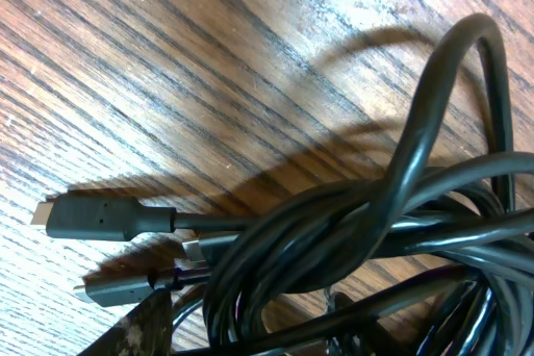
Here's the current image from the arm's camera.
Question: Along the tool's pointing axis, how far past the tip is the black USB plug near (77,218)? Roughly is fine. Tell me briefly.
Answer: Estimated 10 millimeters.

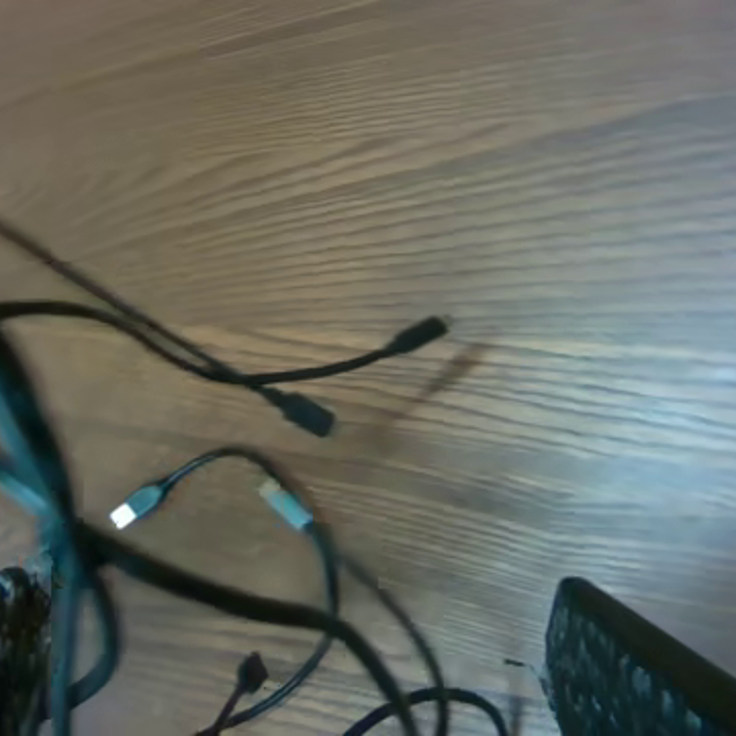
Question: Along the tool's pointing axis, how far past the tip is the small plug near (142,501)? Roughly is fine. Tell me briefly.
Answer: Estimated 292 millimeters.

